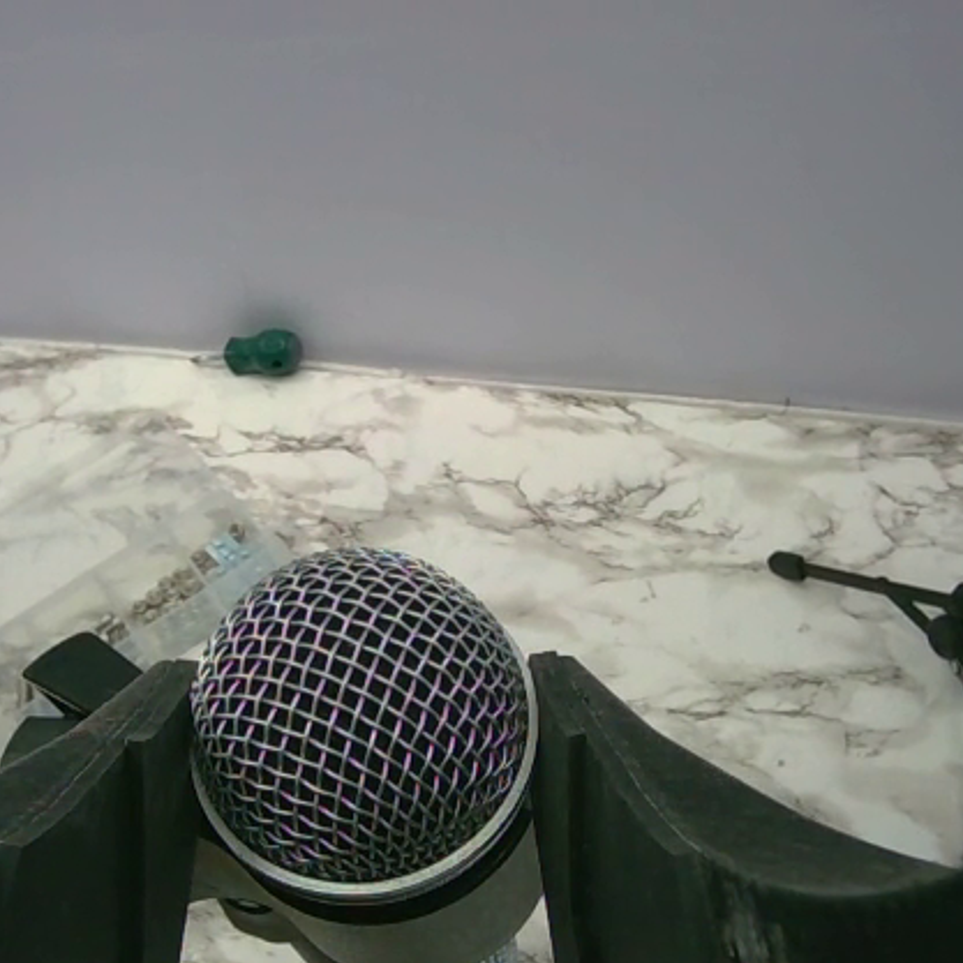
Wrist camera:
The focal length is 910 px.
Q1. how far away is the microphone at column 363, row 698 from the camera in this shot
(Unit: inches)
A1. 4.5 in

